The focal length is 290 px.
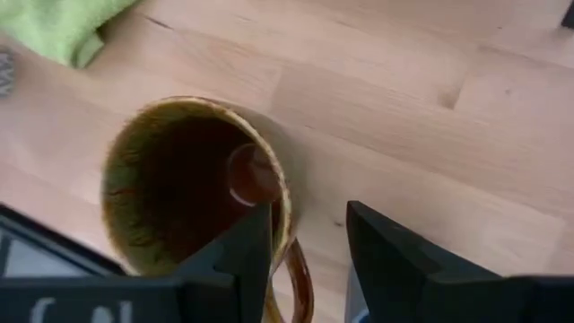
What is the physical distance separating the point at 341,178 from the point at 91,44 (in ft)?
0.810

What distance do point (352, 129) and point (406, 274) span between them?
0.557ft

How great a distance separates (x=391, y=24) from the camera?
213 mm

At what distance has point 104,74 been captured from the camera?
0.890 ft

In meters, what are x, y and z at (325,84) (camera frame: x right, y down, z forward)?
(0.030, -0.059, 0.227)

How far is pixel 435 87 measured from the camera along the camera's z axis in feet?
0.689

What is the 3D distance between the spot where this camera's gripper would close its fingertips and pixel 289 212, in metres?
0.016

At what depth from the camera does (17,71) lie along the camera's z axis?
0.965 feet

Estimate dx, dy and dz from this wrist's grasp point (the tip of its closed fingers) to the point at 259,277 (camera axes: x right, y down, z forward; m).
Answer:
(-0.018, 0.013, -0.031)

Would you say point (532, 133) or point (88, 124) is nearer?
point (532, 133)

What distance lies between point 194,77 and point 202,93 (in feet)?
0.052

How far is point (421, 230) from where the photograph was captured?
8.66 inches

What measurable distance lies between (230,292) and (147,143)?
0.125 meters

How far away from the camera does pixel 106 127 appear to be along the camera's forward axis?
27.6 centimetres

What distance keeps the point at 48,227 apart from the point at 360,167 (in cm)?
32.4

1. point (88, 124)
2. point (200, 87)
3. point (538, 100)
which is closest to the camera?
point (538, 100)

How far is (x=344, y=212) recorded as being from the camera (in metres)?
0.232

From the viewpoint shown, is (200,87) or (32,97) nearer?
(200,87)

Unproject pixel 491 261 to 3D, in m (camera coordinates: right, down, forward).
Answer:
(0.150, 0.074, 0.211)

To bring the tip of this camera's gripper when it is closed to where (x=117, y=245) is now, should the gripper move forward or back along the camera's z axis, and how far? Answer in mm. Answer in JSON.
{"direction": "forward", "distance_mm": 37}

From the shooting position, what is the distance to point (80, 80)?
0.278 meters

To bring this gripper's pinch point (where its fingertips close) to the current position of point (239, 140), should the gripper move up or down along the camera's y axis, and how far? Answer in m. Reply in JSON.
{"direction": "up", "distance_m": 0.034}

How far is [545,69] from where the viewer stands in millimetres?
194

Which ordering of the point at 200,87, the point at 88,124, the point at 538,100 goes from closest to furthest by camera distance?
the point at 538,100
the point at 200,87
the point at 88,124

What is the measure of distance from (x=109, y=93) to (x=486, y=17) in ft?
1.032

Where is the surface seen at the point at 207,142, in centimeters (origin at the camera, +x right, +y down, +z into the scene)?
(-5.6, -1.3, 20.5)

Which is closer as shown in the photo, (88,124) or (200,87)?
(200,87)
